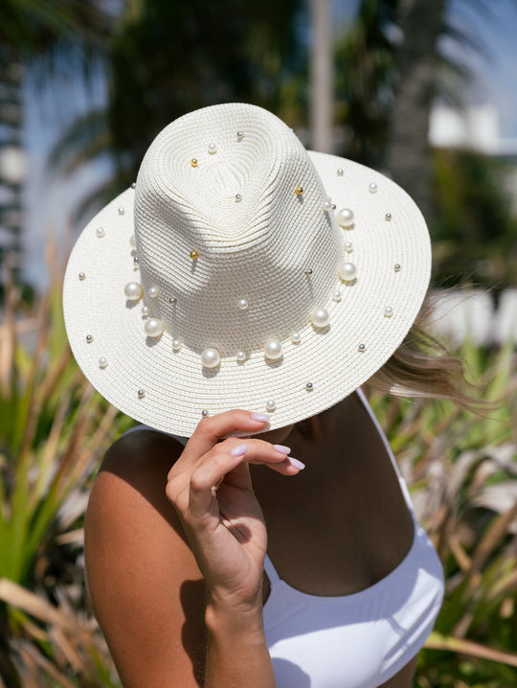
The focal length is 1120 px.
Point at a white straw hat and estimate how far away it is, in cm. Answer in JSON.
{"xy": [244, 276], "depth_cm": 95.5}
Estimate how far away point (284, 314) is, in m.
0.983
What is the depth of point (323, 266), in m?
1.005
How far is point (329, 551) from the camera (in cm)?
110.2
